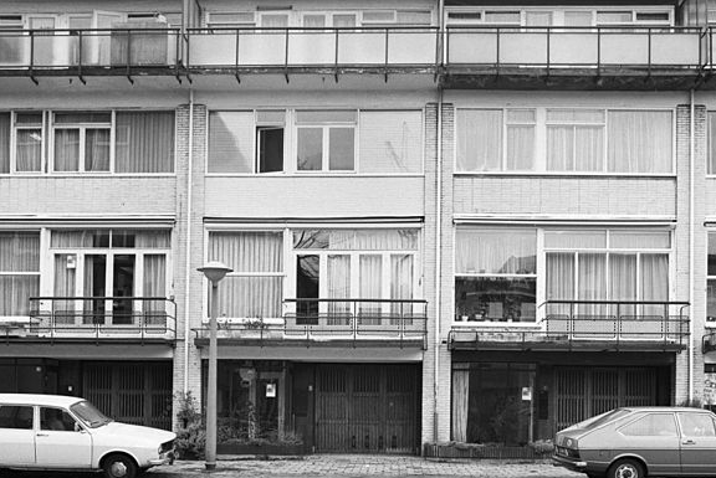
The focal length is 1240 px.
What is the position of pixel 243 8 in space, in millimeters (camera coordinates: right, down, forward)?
(-2622, -5271, 28134)

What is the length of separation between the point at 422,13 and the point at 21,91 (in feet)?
30.1

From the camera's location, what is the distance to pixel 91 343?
2657 cm

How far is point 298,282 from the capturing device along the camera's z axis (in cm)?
2731

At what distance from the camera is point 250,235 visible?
27.5m

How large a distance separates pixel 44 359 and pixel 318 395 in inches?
240

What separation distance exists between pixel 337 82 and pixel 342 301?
478 centimetres

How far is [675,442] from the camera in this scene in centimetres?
2029

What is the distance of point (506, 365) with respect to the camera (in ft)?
87.9

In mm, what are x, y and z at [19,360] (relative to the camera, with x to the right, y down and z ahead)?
(-7492, 2694, 27294)

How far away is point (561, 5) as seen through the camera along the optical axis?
2818 centimetres

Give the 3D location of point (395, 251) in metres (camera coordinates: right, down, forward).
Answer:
(0.83, 0.27, 27.18)

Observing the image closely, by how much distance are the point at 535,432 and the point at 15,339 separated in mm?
11419

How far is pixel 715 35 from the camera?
2640 centimetres

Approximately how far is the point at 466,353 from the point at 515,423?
1.85 meters

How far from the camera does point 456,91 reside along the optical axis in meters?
27.2

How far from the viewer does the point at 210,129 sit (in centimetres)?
2750

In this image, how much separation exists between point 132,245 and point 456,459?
336 inches
